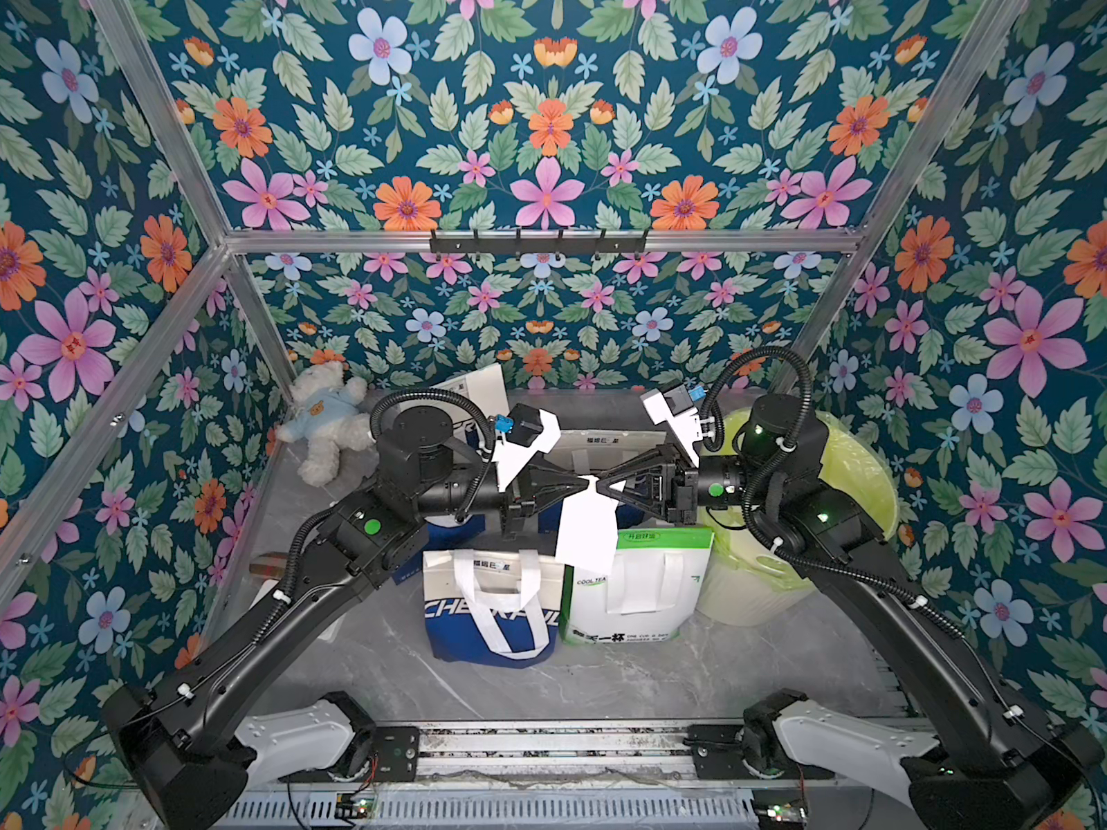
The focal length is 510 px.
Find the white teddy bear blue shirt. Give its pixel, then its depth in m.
(325, 413), 1.064 m
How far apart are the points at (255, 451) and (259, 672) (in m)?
0.801
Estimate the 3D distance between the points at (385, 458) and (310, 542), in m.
0.106
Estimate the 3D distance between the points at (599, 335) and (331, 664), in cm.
84.3
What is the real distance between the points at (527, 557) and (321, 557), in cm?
29.9
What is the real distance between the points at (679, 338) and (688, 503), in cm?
71.4
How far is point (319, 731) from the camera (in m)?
0.589
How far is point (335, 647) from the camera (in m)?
0.861
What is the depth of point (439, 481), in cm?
50.3
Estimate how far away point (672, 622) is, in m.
0.804
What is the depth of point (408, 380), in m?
1.235
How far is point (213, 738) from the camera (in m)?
0.396
